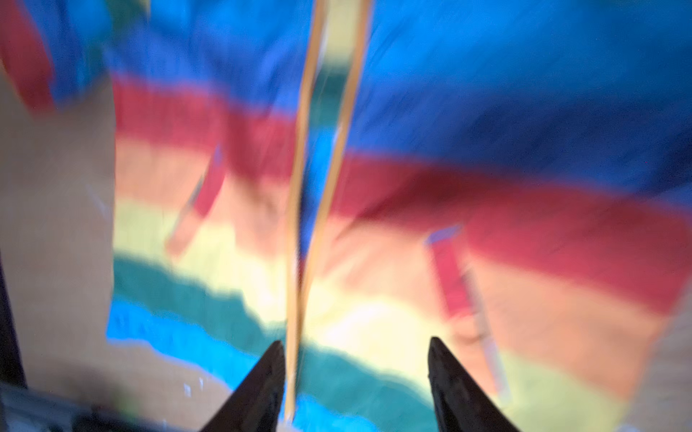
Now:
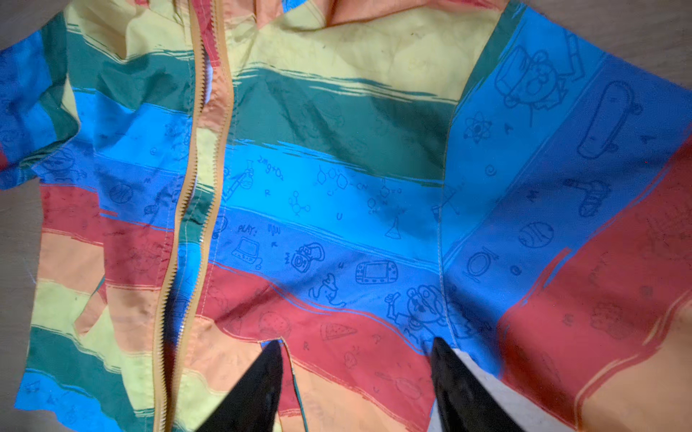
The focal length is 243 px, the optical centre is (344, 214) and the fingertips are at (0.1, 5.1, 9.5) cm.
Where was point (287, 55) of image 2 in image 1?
out of view
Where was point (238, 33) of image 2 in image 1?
out of view
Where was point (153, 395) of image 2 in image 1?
[286, 306]
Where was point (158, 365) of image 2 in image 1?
[292, 274]
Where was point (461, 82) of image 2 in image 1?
out of view
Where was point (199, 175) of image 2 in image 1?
[330, 37]
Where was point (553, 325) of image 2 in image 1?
out of view
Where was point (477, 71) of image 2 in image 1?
out of view
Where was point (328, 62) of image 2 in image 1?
out of view
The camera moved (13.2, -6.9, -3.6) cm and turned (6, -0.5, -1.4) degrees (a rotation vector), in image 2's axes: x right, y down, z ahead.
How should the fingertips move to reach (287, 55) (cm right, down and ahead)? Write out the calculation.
Same point in image 1: out of view, so can't triangulate
Depth ≈ 19.3 cm
Right of the camera ≈ -4.5 cm
Down from the camera ≈ -11.8 cm
Offset = (right, down, depth) − fingertips = (-4.5, -11.8, 19.3) − (0.1, 5.1, 9.5) = (-4.6, -16.9, 9.8) cm
Is that point where the fingertips would close? no
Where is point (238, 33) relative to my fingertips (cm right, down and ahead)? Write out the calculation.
Same point in image 1: out of view, so can't triangulate
Depth ≈ 20.3 cm
Right of the camera ≈ -8.9 cm
Down from the camera ≈ -14.2 cm
Offset = (right, down, depth) − fingertips = (-8.9, -14.2, 20.3) − (0.1, 5.1, 9.5) = (-9.0, -19.3, 10.8) cm
Is that point where the fingertips would close? no
